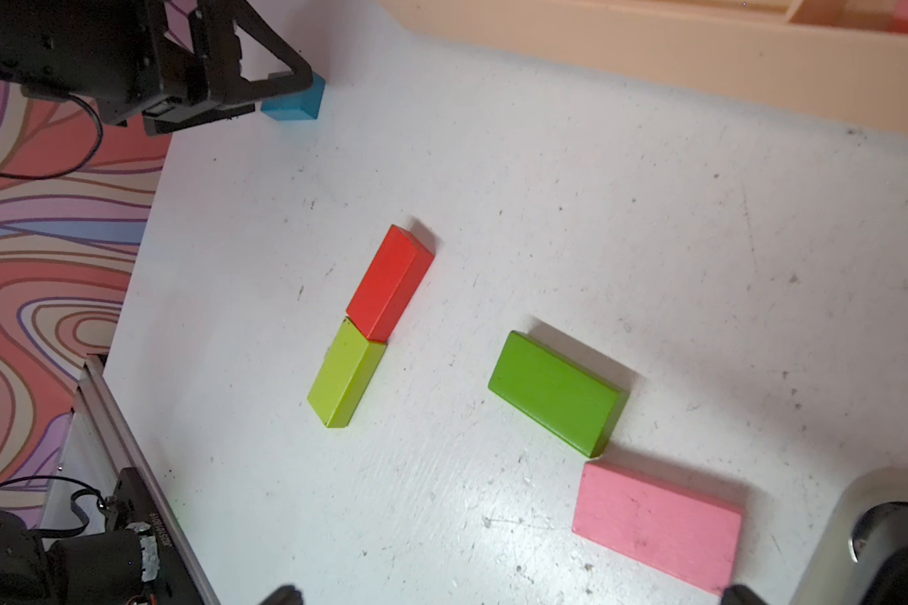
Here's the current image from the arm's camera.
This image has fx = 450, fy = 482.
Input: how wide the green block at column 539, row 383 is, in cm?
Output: Roughly 2.9 cm
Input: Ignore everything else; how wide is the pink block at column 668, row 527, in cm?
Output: Roughly 3.0 cm
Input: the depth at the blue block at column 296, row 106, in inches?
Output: Roughly 13.0 in
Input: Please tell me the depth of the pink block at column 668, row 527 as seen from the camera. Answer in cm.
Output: Roughly 16.8 cm
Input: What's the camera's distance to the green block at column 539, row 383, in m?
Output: Roughly 0.202 m
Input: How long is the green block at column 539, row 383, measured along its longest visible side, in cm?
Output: Roughly 6.1 cm
